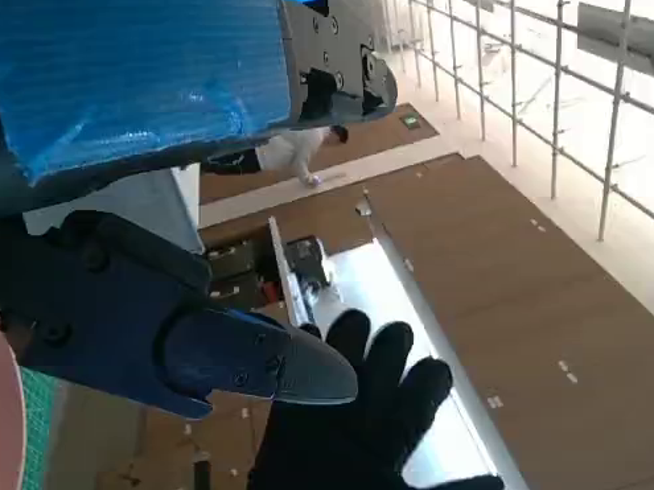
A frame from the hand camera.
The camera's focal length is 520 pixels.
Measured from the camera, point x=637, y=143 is 322 cm away.
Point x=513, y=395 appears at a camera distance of 229 cm.
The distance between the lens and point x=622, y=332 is 243 cm.
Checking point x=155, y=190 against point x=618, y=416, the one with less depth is point x=155, y=190.
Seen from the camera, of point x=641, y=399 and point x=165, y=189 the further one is point x=641, y=399.
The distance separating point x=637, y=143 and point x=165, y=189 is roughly 315 cm.
